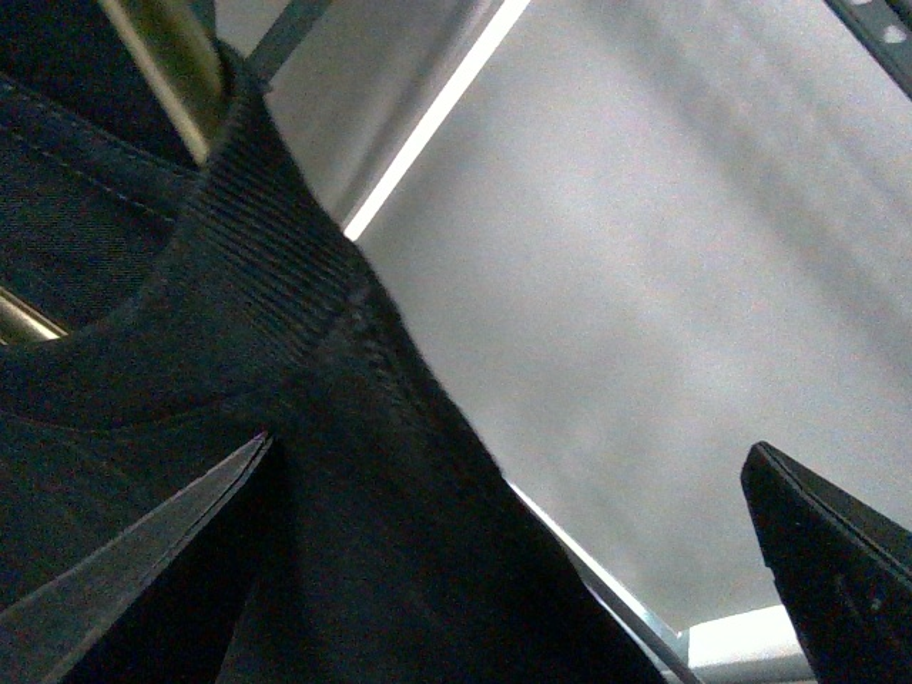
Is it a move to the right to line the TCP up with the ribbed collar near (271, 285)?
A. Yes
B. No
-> B
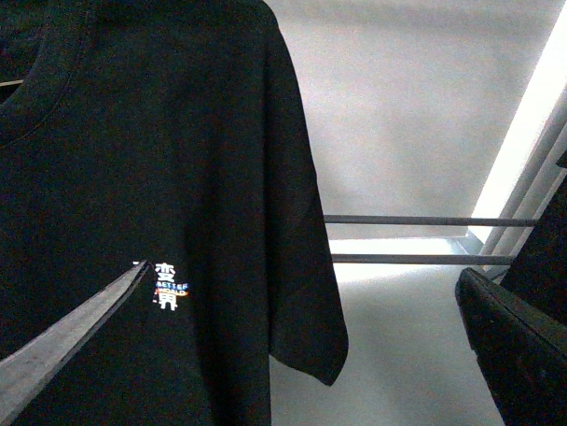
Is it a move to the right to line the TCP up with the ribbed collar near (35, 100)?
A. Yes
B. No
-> B
